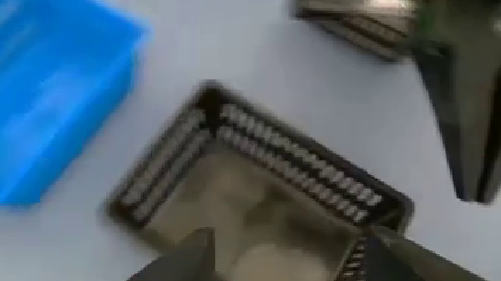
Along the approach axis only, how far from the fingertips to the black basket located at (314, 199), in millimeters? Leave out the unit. 198
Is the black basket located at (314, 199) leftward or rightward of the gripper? right
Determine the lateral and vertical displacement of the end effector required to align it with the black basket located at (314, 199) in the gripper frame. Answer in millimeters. right 38, down 80
